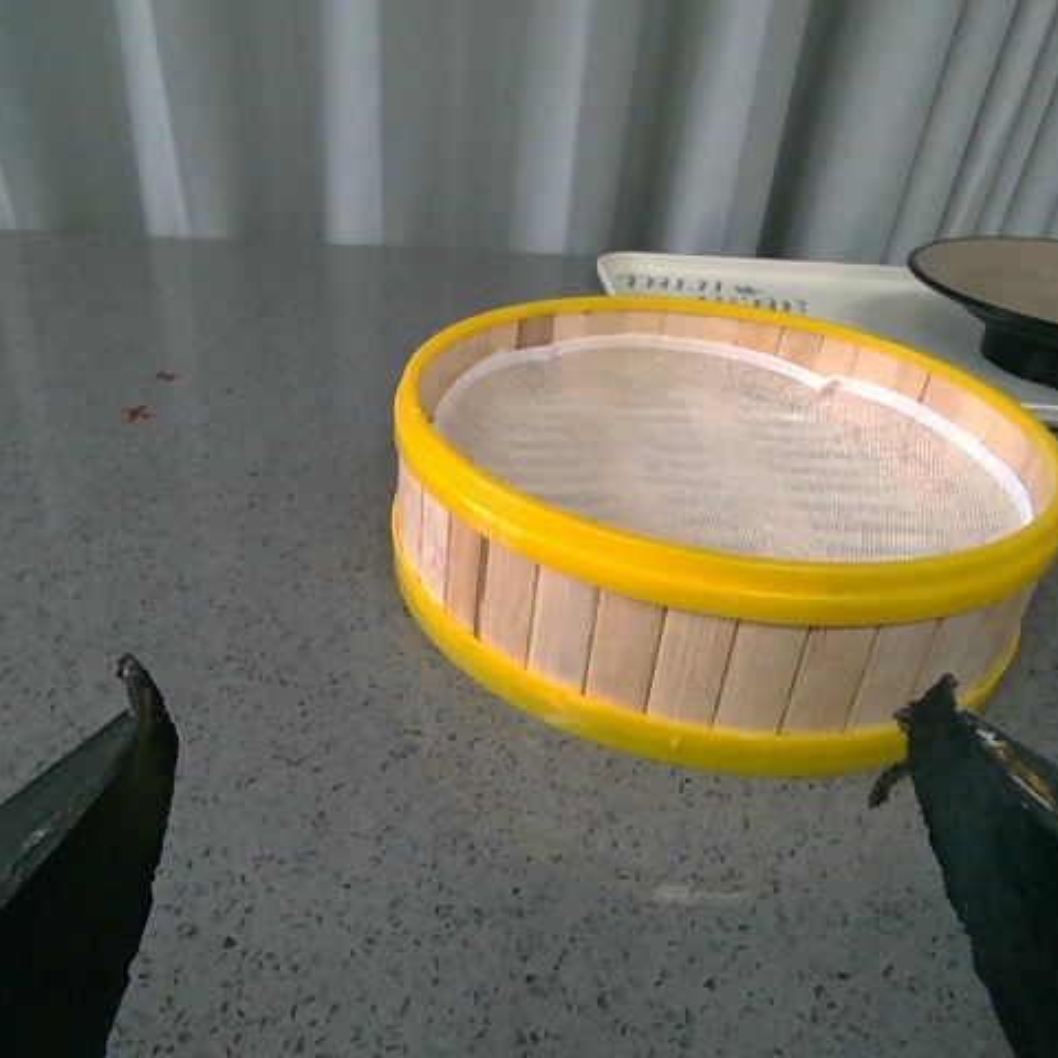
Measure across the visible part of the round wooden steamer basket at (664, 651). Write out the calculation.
Physical size: about 18.0 cm
Edges: (398, 491), (1035, 582)
Size in the image = sqrt((1035 - 398)^2 + (582 - 491)^2) = 643 px
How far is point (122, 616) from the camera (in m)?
0.29
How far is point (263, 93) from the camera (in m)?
0.68
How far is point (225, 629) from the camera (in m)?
0.28
